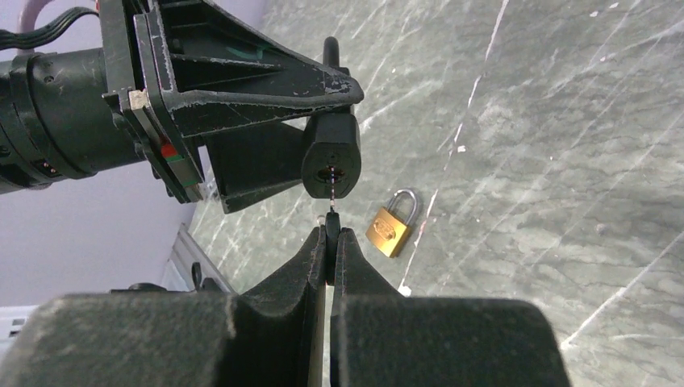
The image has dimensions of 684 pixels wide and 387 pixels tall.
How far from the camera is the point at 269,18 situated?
630mm

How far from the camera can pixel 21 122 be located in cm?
14.2

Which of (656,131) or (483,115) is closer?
(656,131)

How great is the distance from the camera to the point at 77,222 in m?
0.58

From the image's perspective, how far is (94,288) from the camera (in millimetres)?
624

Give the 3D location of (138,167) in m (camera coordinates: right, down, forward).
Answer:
(-0.372, -0.043, 0.615)

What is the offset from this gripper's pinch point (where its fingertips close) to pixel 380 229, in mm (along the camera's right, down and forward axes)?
(34, 14, 155)

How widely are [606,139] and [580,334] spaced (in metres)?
0.12

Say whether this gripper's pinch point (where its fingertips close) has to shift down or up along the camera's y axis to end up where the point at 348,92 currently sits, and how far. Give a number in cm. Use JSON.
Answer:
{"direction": "up", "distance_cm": 6.4}

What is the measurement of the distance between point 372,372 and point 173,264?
2.425 feet

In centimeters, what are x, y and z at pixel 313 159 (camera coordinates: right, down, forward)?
(-1.6, -1.5, 16.2)

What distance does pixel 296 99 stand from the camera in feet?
0.48

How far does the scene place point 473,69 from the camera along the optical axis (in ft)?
0.95

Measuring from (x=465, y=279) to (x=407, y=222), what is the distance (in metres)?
0.07

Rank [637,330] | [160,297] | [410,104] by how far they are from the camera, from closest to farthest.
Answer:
[160,297] → [637,330] → [410,104]

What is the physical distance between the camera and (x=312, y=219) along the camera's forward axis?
39.8cm

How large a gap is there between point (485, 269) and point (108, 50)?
9.67 inches

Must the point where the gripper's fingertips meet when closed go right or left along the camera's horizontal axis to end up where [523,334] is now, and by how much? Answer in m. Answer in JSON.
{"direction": "right", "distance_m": 0.021}

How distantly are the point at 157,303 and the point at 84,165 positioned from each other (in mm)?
166

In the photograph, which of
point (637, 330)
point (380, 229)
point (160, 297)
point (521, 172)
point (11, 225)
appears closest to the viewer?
point (160, 297)

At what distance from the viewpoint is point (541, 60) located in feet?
0.82

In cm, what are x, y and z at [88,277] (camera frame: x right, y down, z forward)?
(-46.0, 15.2, 61.3)

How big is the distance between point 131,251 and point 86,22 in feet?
1.28

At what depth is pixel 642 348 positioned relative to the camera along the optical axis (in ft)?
0.58

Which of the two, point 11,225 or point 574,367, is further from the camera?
point 11,225

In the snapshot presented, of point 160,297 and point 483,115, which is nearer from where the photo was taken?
point 160,297

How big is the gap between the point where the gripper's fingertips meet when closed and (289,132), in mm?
88
